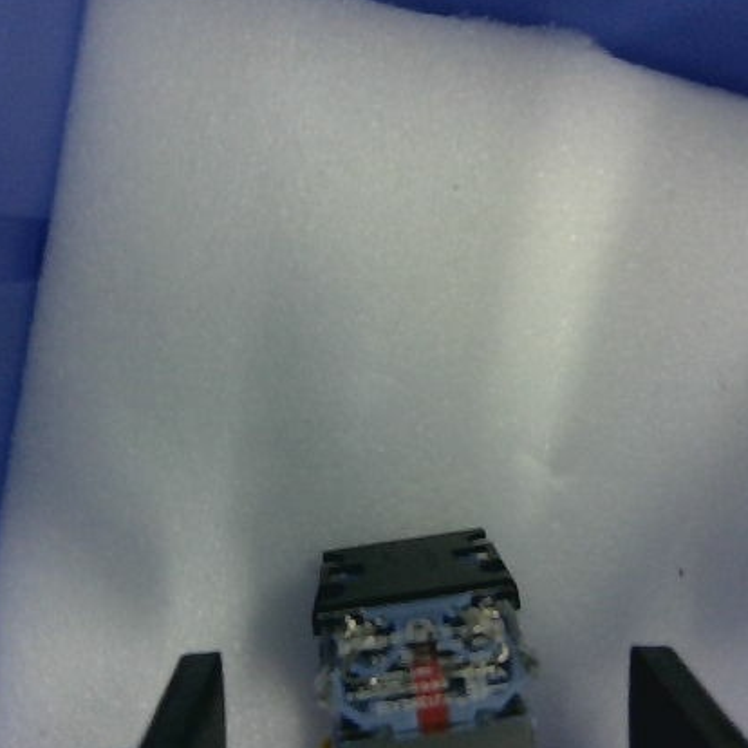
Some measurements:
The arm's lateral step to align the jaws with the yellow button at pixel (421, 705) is 0.2 centimeters left.
